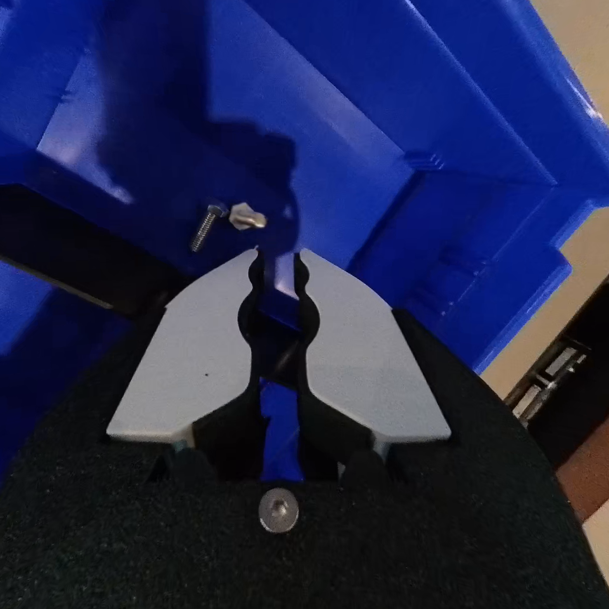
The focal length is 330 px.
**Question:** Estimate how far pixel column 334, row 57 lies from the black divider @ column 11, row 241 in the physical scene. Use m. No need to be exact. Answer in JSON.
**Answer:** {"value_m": 0.15}

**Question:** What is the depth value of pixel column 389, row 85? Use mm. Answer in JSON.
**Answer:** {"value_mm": 144}

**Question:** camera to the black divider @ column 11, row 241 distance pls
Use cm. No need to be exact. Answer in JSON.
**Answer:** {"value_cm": 11}

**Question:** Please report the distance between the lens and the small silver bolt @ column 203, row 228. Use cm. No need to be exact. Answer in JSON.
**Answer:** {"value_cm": 18}

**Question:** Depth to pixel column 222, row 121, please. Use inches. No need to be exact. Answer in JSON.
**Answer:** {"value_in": 6}

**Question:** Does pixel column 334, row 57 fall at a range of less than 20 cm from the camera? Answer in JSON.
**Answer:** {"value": true}

